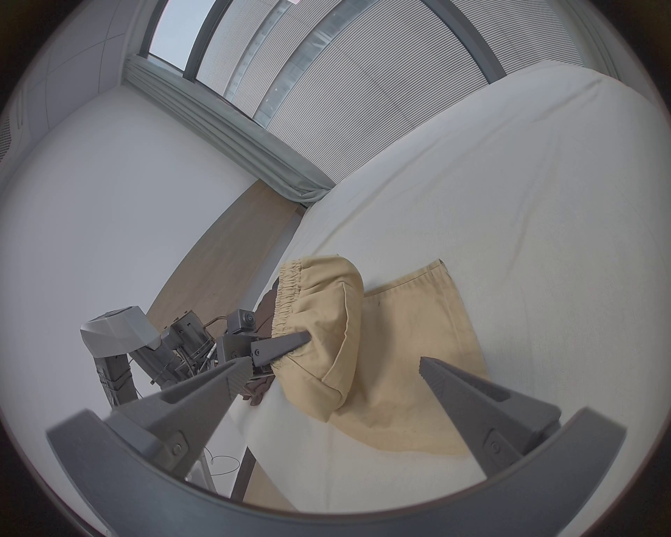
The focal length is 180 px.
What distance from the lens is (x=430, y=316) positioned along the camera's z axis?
0.236 meters

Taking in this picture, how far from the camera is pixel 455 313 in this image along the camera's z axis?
0.209 metres

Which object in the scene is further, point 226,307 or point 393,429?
point 226,307

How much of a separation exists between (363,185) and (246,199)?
85.9 centimetres

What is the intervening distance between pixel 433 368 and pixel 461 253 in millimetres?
237

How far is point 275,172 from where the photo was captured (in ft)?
3.895

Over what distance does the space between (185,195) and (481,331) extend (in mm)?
1487

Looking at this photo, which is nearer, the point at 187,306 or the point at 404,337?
the point at 404,337

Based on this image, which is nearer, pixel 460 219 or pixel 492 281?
pixel 492 281

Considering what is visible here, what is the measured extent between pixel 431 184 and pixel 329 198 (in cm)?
81.4

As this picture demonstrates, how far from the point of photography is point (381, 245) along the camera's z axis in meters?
0.419

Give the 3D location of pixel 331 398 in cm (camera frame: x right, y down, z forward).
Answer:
(-0.3, 13.0, 16.0)

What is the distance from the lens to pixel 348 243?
1.816 feet

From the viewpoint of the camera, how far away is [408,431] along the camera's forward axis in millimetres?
162

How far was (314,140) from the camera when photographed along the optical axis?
1.104 m

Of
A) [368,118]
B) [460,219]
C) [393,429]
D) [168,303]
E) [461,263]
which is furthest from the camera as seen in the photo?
[368,118]

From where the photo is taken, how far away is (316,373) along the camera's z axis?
0.530 ft

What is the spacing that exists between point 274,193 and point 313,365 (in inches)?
55.21

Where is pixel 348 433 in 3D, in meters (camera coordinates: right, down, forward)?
(0.021, 0.240, 0.209)

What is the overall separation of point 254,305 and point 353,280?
0.931m

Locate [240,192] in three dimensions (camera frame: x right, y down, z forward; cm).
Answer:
(-68.7, -56.3, 118.1)

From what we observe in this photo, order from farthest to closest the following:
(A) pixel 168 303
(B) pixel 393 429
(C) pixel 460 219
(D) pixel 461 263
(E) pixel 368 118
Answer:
1. (E) pixel 368 118
2. (A) pixel 168 303
3. (C) pixel 460 219
4. (D) pixel 461 263
5. (B) pixel 393 429

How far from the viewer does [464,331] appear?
18.7 cm
